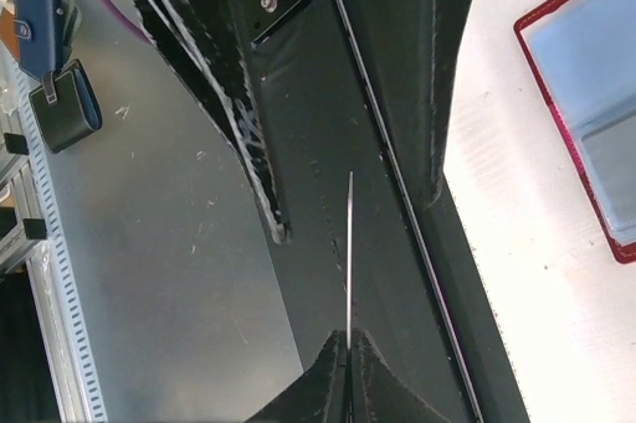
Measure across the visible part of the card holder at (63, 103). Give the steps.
Real span: about 7.9 cm
Edges: (49, 73), (79, 139)
Span in the image = sqrt((79 - 49)^2 + (139 - 73)^2) = 72 px
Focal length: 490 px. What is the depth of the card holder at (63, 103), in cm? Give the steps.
Distance from the camera = focal length * real span / span in the image = 490 * 7.9 / 72 = 53.8 cm
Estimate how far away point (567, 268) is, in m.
0.29
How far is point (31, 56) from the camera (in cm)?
56.7
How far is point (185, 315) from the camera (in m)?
0.49
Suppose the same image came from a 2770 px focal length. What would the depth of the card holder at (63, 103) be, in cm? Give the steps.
Distance from the camera = focal length * real span / span in the image = 2770 * 7.9 / 72 = 303.9 cm
